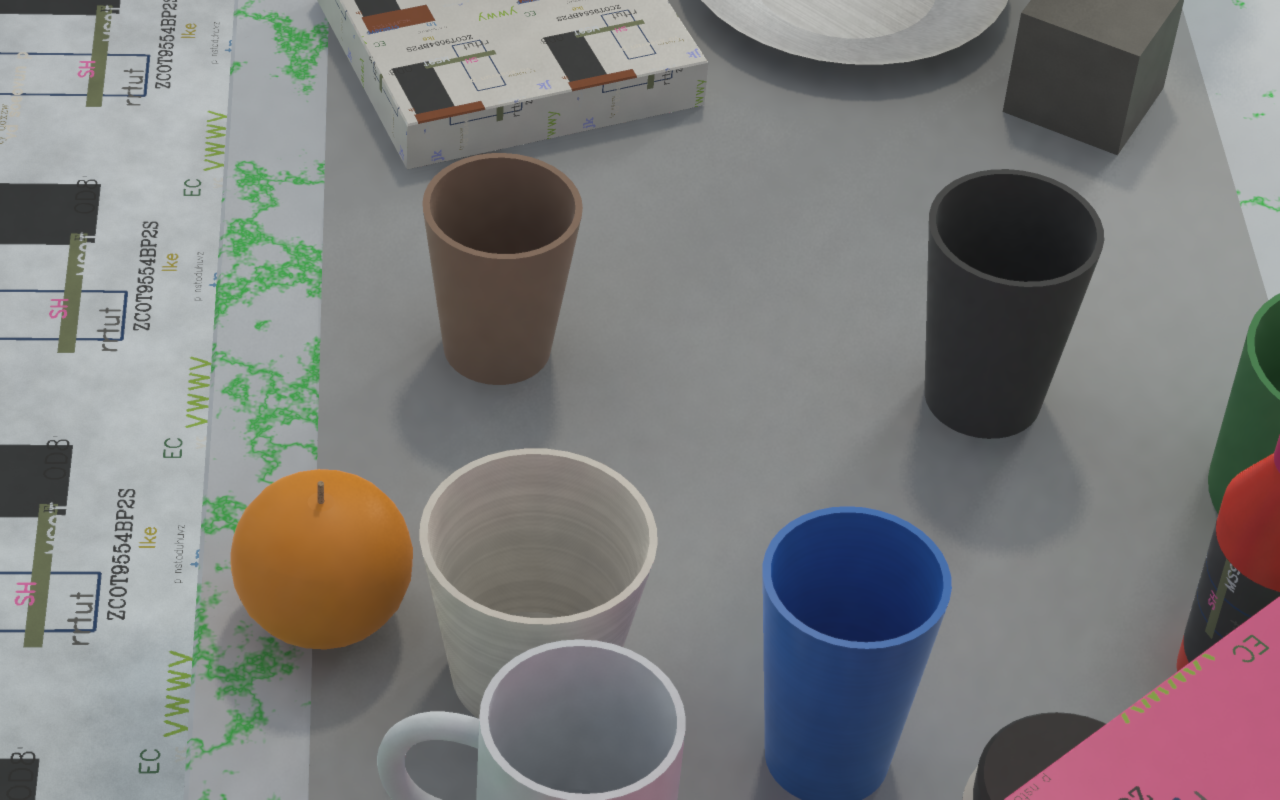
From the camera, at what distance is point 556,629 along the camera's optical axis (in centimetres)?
110.1

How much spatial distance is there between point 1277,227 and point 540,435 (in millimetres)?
371

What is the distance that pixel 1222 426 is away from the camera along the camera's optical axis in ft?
4.136

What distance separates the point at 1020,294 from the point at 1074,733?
227 mm

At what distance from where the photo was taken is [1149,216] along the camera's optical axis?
1400 millimetres

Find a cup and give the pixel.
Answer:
(840, 683)

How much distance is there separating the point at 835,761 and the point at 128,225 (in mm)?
1310

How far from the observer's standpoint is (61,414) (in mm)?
2174

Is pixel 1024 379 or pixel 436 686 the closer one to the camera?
pixel 436 686

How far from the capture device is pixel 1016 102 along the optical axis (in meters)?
1.440

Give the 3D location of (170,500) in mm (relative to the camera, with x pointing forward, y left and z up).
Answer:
(2122, 328, -70)

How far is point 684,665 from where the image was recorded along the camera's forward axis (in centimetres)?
119.2

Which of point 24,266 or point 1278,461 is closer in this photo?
point 1278,461

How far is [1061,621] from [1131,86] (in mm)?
300

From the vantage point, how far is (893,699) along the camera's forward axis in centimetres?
110.0

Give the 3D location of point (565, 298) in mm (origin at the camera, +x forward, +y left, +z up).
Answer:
(1337, 33, 45)

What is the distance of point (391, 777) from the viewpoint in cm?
108.9

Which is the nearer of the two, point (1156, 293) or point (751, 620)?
point (751, 620)
